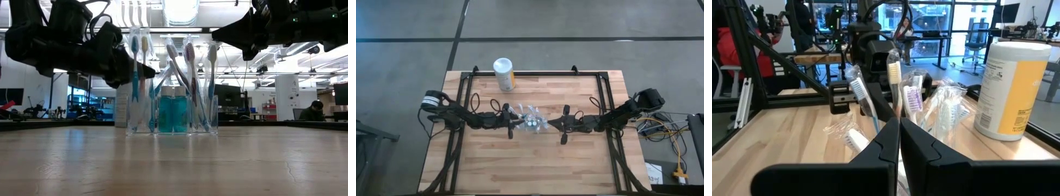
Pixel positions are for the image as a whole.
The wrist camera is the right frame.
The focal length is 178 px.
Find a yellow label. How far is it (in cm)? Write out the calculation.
Position in the image: (1016, 89)
Opposite edges: (1009, 134), (1032, 61)
Size in pixels = √((1032 - 1009)² + (134 - 61)²) = 77 px
Actual size ≈ 16.2 cm
Depth = focal length × actual size / size in pixels = 178 × 16.2 / 77 = 37.4 cm
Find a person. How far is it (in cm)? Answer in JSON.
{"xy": [729, 60], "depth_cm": 165.2}
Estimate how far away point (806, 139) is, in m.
0.42
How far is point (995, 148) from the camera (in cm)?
38.4
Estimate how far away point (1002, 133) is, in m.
0.40
